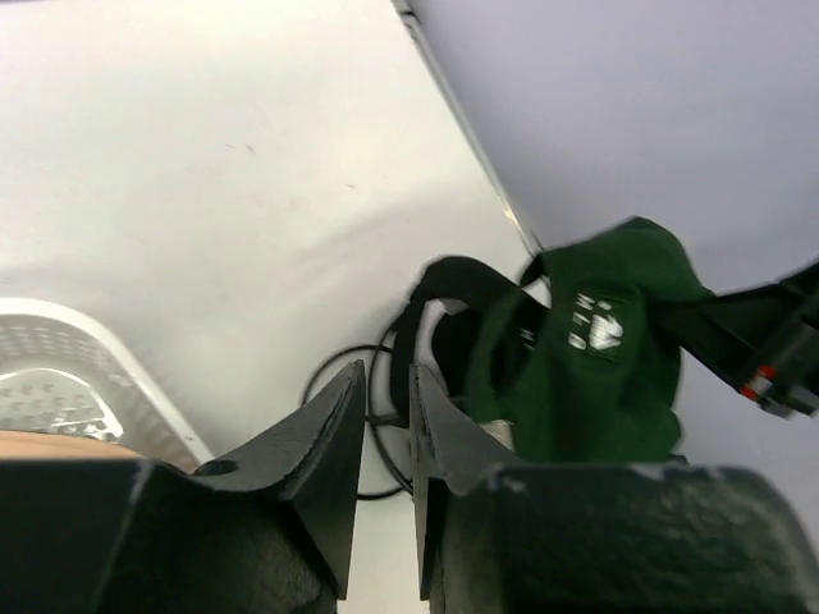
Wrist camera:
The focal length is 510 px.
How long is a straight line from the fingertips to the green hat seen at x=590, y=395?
The straight-line distance between the gripper tips and the green hat seen at x=590, y=395 is 5.4 inches.
